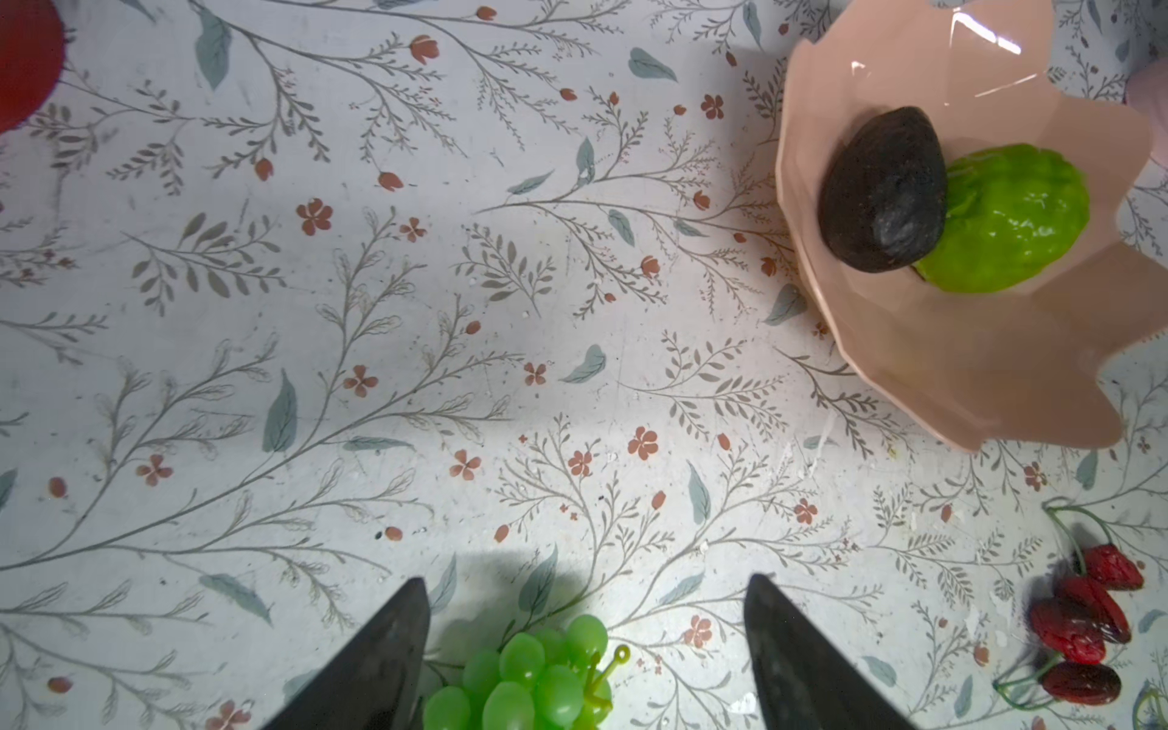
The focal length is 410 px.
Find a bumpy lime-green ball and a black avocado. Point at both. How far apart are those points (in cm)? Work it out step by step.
Bumpy lime-green ball: at (1019, 201), depth ≈ 21.0 cm
Black avocado: at (882, 196), depth ≈ 21.5 cm
Gap across the image ≈ 6.7 cm
Depth gap = 21.5 - 21.0 = 0.5 cm
Total distance = √(gap across the image² + depth gap²) = √(6.7² + 0.5²) = 6.7 cm
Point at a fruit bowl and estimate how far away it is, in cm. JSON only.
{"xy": [987, 366], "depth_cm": 24.6}
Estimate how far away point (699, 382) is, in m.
0.233
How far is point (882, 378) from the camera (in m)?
0.210
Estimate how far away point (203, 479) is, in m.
0.179
